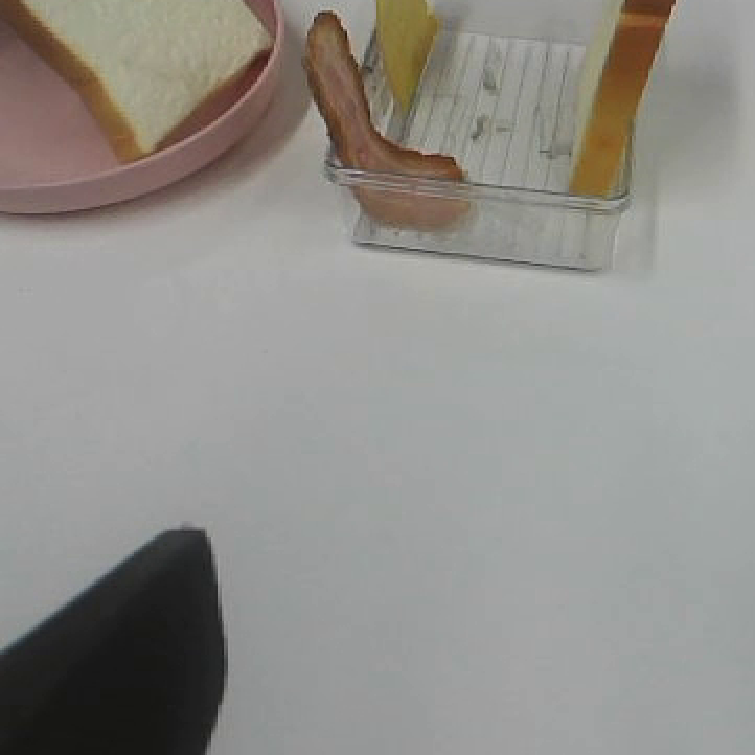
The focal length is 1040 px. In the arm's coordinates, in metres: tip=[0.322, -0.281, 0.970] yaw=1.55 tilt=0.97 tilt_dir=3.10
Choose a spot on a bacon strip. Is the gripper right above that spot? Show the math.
Bacon strip: at (329, 59)
Spot straight below the gripper: below the image
Offset right in the image ≈ -0.074 m
Offset up in the image ≈ 0.294 m
Image right, in the arm's axes = (cos(yaw), sin(yaw)) = (cos(1.55), sin(1.55)) = (0.021, 1.000)
Image up, in the arm's axes = (-sin(yaw), cos(yaw)) = (-1.000, 0.021)
Move = offset right · image right + offset up · image up = -0.074 · (0.021, 1.000) + 0.294 · (-1.000, 0.021) = (-0.296, -0.068) m
Target = tip + move = (0.322, -0.281) + (-0.296, -0.068) = (0.026, -0.349) m
Length of the move = √((-0.296)² + (-0.068)²) = 0.304 m
Lined up (within 0.02 m)? 0.304 ≥ 0.02, so no
